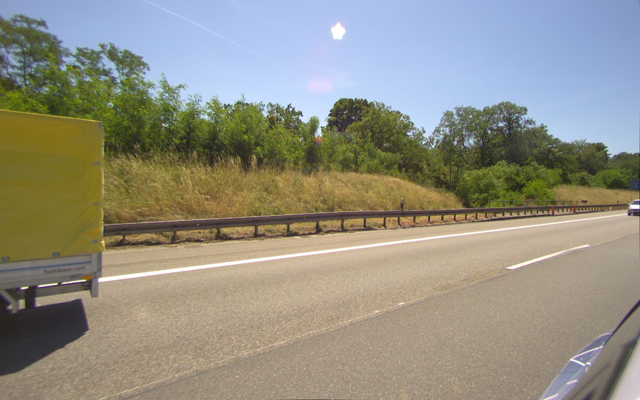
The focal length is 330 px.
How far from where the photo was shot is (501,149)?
7732 centimetres

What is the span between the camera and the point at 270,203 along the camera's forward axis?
14.3 metres

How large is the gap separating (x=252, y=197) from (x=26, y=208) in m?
10.4

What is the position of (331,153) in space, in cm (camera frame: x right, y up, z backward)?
(103, 268, -2187)

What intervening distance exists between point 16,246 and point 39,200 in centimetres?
48

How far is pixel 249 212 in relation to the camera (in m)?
13.2

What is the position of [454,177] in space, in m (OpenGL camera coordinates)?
(19.65, 2.60, -46.71)

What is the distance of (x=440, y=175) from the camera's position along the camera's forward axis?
47244 mm

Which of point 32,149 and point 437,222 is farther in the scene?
point 437,222

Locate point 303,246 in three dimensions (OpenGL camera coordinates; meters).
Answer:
(-0.34, -1.38, -9.35)

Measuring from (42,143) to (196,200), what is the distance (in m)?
9.31

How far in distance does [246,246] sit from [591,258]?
865 centimetres

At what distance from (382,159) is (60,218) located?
23.0m

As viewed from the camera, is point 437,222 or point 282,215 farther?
point 437,222

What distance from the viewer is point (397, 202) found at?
19.4 meters

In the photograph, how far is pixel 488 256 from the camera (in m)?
8.19

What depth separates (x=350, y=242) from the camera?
10490mm

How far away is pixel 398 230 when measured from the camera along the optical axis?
14.3 meters

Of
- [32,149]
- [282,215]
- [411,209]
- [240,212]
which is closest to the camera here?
[32,149]

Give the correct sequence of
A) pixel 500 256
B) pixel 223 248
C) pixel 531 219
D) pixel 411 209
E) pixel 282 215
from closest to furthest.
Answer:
pixel 500 256 < pixel 223 248 < pixel 282 215 < pixel 411 209 < pixel 531 219

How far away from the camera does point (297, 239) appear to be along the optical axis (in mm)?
10995

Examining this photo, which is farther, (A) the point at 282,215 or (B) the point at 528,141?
(B) the point at 528,141

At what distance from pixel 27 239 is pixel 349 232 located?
10614 millimetres
